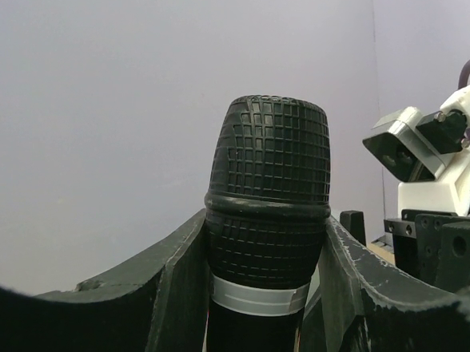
How far is it from the fingertips to the black microphone? Use a full sentence. -> From the fingertips, the distance to the black microphone comes to 0.040m.
